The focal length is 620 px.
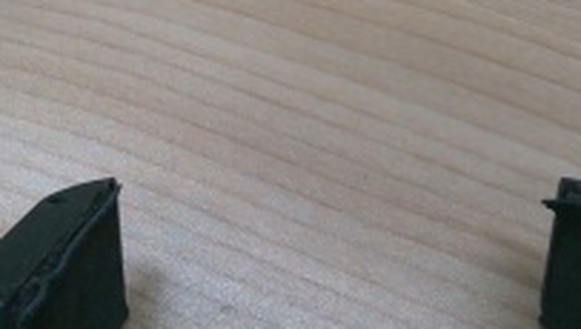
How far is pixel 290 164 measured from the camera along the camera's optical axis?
12.1 cm

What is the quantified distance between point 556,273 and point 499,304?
23 millimetres

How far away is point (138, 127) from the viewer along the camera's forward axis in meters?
0.12

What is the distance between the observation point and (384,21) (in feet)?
0.45

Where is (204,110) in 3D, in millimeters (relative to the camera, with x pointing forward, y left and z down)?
(127, 17, -11)

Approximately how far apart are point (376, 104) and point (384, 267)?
3.5 cm

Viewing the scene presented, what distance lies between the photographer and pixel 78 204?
8.1 cm

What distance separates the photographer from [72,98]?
12.8cm

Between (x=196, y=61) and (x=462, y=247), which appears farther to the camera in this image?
(x=196, y=61)

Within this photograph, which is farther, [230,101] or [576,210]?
[230,101]

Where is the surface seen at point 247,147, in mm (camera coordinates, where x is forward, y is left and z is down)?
(122, 8, -3)

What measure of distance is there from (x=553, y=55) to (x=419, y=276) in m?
0.06

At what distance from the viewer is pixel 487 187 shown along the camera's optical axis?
11.8 centimetres

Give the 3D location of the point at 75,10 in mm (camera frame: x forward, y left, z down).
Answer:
(139, 48, -35)

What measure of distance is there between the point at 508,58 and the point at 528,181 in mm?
29

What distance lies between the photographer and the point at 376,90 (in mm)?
129

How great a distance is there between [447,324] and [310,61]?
0.06 metres

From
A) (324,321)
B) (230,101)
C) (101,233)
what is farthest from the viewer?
(230,101)

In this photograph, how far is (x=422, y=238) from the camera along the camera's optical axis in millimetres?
113

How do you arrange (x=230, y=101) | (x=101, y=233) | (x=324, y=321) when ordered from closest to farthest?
(x=101, y=233) → (x=324, y=321) → (x=230, y=101)

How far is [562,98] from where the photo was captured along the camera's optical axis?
0.13 metres

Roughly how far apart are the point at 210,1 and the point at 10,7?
45 millimetres

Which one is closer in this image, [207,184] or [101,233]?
[101,233]
